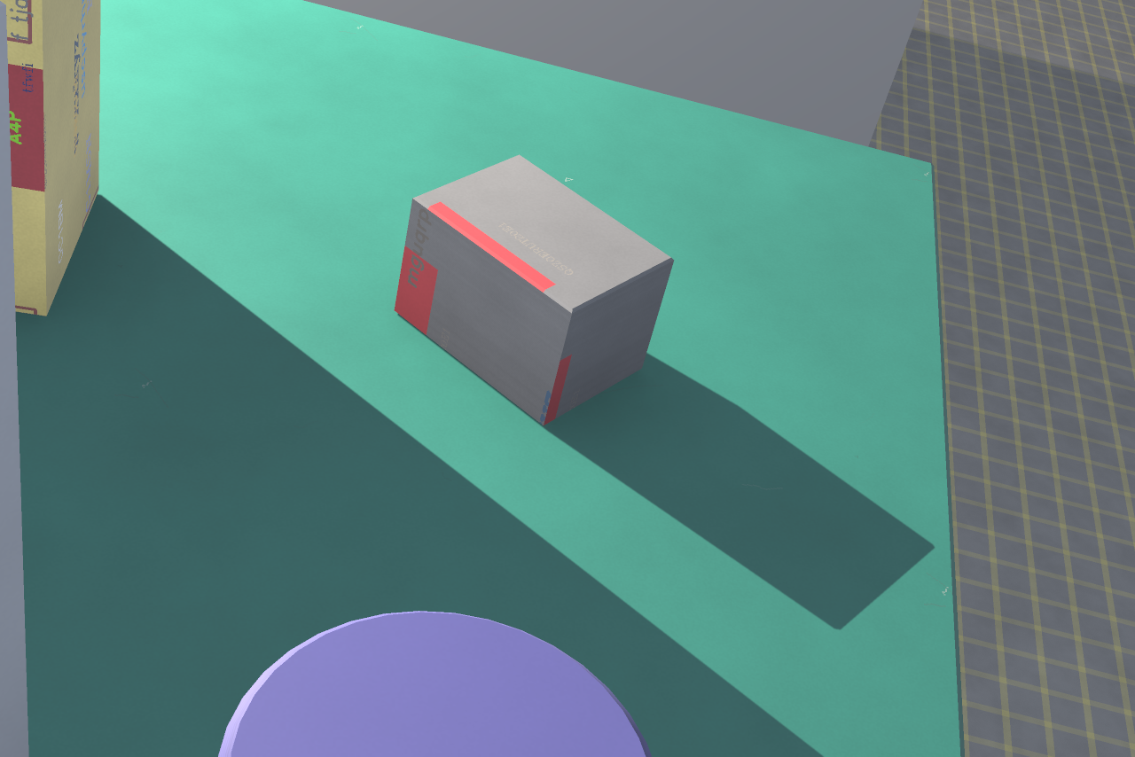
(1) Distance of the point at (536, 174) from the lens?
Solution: 19 inches.
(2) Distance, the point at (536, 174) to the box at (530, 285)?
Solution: 2 inches.
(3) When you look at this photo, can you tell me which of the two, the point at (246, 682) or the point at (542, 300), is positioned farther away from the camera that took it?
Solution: The point at (542, 300).
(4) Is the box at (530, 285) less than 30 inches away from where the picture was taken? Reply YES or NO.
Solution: YES.
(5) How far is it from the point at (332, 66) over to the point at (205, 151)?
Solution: 3 inches.
